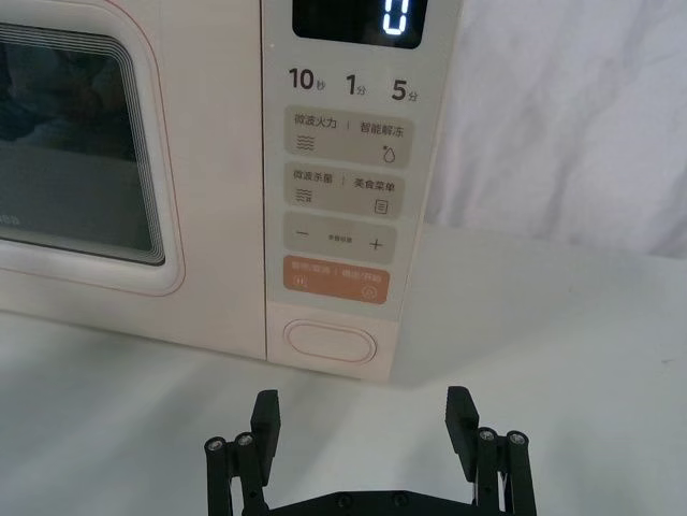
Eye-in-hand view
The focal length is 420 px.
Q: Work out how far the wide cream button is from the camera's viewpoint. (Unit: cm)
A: 26.1 cm
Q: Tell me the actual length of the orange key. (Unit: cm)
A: 5.9 cm
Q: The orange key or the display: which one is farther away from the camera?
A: the orange key
